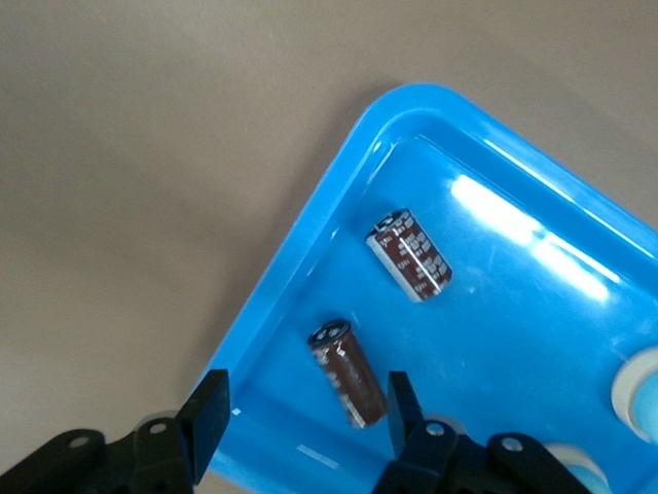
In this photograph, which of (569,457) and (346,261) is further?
(569,457)

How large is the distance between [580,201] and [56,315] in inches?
12.72

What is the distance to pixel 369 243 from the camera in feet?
0.72

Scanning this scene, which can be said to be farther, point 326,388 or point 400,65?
point 326,388

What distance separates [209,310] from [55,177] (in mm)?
122

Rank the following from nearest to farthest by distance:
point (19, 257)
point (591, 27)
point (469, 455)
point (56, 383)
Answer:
point (469, 455)
point (591, 27)
point (19, 257)
point (56, 383)

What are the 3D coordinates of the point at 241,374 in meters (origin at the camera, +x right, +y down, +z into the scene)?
(-0.057, 0.076, 0.247)

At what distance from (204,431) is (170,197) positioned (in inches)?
6.11

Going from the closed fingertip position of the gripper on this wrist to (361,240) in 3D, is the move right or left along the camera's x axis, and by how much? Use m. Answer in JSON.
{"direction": "right", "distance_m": 0.028}

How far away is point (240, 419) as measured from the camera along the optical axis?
0.875 feet

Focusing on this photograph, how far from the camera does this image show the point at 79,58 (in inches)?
8.73

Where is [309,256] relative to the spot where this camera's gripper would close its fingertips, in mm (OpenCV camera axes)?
(-2, -59, 56)

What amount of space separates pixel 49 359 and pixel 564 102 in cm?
36.3

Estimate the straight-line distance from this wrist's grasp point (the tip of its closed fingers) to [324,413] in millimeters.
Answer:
119

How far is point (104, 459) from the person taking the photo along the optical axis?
104mm

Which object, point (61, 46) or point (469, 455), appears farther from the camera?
point (61, 46)

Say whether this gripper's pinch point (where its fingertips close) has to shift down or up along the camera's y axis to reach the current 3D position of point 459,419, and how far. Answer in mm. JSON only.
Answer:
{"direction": "down", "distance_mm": 53}

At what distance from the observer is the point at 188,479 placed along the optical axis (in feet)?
0.28

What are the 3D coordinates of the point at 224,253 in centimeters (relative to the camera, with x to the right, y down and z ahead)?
(-6.7, 0.1, 24.8)

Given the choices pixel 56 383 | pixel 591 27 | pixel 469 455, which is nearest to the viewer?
pixel 469 455

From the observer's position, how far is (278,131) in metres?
0.23

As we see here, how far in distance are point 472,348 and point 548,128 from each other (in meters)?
0.14

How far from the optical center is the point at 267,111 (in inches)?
8.94

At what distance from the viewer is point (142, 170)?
0.776ft

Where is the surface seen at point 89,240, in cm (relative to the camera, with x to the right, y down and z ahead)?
(-15.2, -0.7, 24.8)

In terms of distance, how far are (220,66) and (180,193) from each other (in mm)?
77

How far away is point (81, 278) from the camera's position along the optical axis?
10.00 inches
